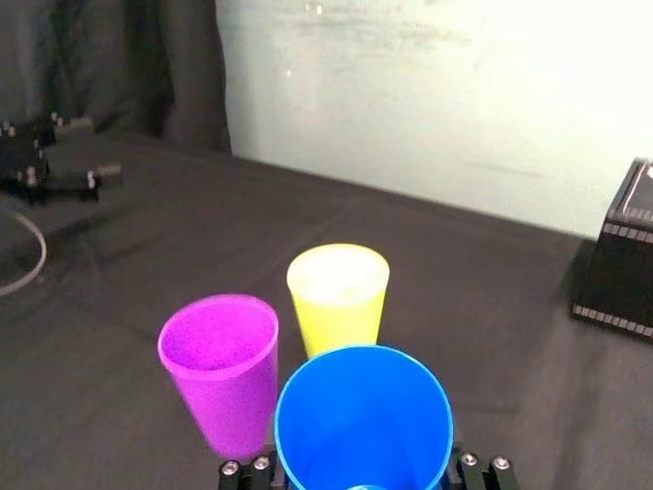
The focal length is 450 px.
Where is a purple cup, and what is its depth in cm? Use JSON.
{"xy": [219, 342], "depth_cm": 27.9}
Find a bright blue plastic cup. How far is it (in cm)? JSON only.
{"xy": [365, 419], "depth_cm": 18.2}
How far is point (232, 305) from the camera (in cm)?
26.8
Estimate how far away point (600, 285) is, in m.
0.336
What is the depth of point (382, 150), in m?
0.862
